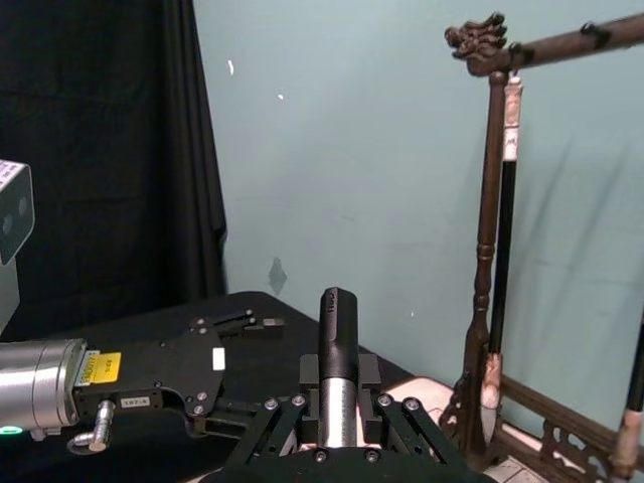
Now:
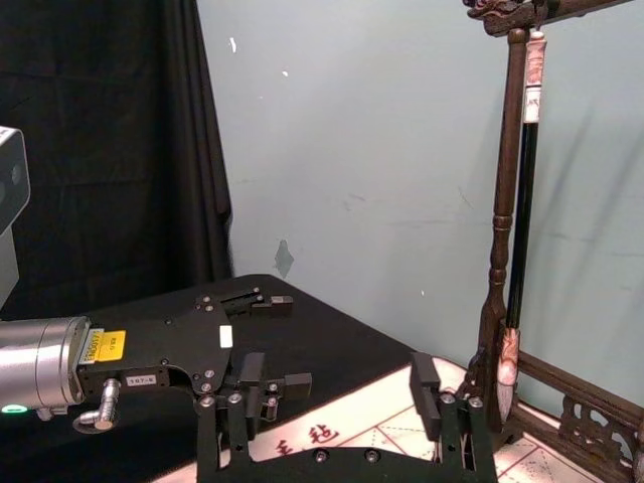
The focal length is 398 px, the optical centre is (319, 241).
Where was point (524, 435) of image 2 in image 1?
[509, 457]
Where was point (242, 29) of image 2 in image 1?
[239, 53]
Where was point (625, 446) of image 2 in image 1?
[601, 469]
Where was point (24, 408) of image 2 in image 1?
[19, 429]
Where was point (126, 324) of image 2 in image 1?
[121, 346]
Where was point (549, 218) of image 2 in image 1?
[532, 245]
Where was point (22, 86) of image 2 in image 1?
[23, 104]
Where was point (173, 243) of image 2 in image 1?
[168, 258]
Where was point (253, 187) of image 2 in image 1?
[248, 205]
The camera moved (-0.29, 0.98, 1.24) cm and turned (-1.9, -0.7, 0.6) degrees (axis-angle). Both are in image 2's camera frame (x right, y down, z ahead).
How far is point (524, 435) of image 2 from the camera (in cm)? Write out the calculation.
In image 1: (509, 457)
Lens distortion: small
Corrected for the turn = (509, 457) rotated by (1.9, 0.7, -0.6) degrees = (514, 439)
Parallax in x = 514 - 524 = -10 px
Pixels from centre = 514 - 319 = 195 px
Depth = (focal length * move right - pixels from centre * move ahead) / parallax = (398 * (-0.29) - 195 * 1.24) / (-10) = (-115.42 - 241.8) / (-10) = -357.22 / (-10) = 35.7 cm
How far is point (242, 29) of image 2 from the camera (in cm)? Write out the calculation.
In image 1: (239, 53)
Lens distortion: small
Corrected for the turn = (239, 53) rotated by (1.9, 0.7, -0.6) degrees = (241, 38)
Parallax in y = 38 - 29 = 9 px, too small to triangulate
Depth by eye ≈ 73.9 cm
